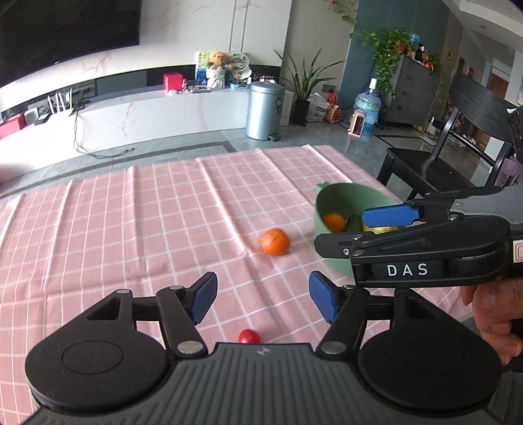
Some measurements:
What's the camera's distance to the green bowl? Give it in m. Roughly 0.44 m.
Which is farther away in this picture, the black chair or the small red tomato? The black chair is the more distant one.
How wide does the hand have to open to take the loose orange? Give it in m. Just about 0.05 m.
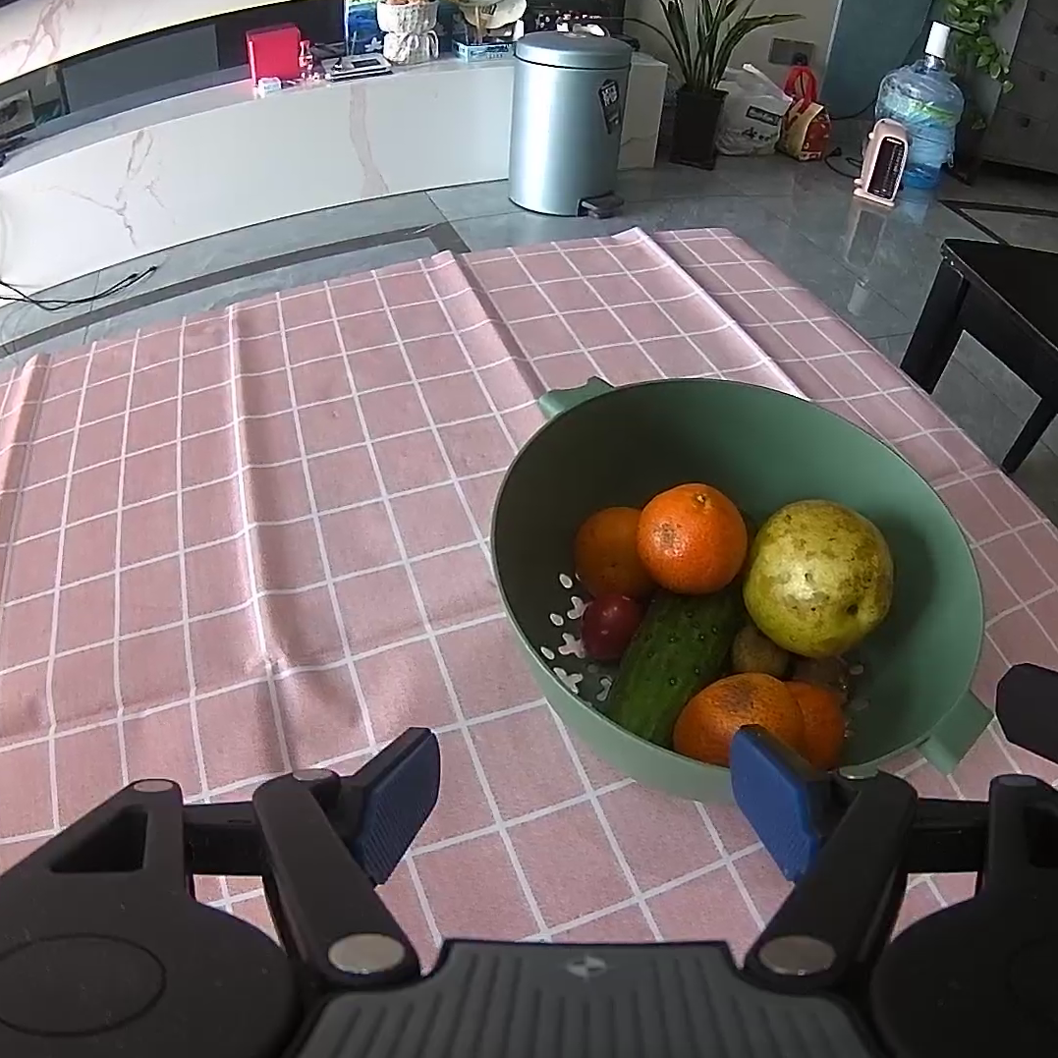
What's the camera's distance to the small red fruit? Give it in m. Roughly 0.31 m.
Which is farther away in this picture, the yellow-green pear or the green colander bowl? The green colander bowl is the more distant one.
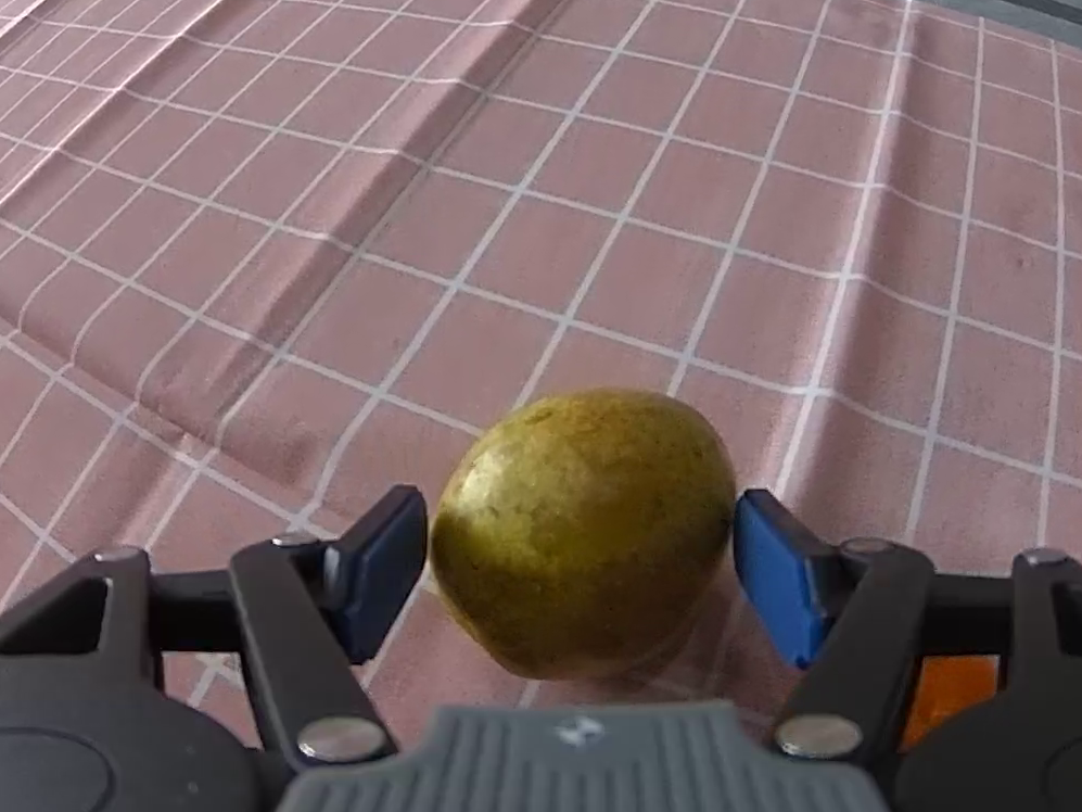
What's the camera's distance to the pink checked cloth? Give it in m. Roughly 0.29 m.
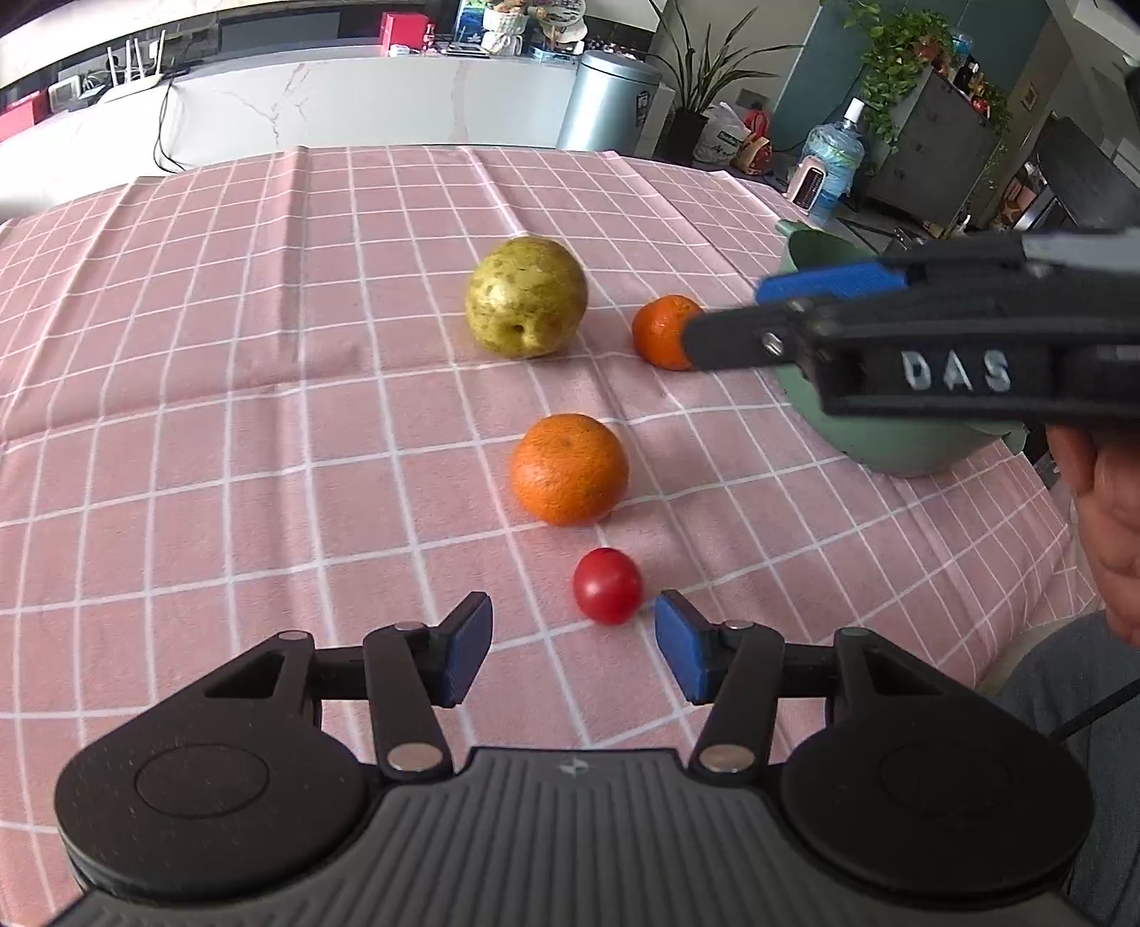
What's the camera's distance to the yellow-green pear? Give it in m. Roughly 0.24 m.
